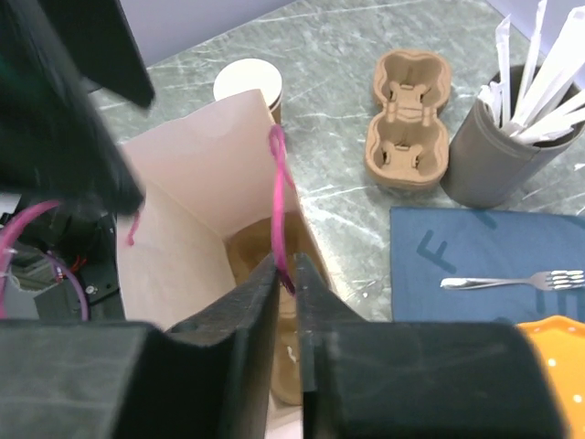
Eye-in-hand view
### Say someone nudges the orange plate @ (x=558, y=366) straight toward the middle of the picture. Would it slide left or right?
left

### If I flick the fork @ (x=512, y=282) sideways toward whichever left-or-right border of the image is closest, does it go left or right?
right

